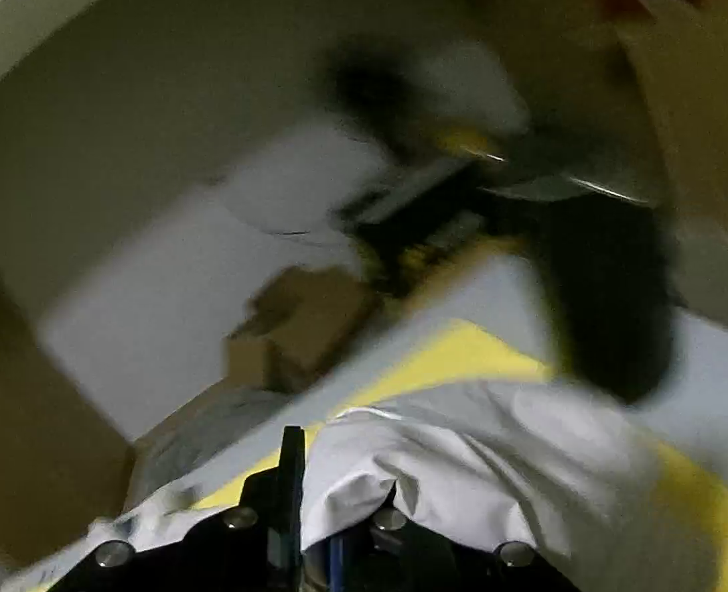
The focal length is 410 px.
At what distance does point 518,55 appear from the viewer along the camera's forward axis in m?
1.683

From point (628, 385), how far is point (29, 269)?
2.197 meters

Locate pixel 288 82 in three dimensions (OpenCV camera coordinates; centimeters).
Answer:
(-30.7, -95.8, 166.6)

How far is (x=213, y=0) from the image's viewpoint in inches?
57.19

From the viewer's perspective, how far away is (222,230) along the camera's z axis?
1.765m

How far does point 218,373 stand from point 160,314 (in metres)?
0.412

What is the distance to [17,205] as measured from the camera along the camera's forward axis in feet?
4.672

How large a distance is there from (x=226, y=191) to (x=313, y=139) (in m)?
0.447

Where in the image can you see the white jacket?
[483, 446]

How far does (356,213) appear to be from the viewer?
150.4 centimetres

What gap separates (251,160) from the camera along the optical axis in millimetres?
1720

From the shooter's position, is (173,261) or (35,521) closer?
(35,521)

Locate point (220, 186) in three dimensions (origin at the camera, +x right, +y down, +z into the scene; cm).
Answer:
(-61.9, -49.4, 171.1)

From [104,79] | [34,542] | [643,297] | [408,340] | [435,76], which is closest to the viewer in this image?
[643,297]

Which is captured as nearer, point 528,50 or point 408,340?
point 408,340

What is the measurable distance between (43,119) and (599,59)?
238.3 centimetres

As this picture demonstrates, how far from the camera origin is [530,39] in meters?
1.539

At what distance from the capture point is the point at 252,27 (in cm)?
154.5
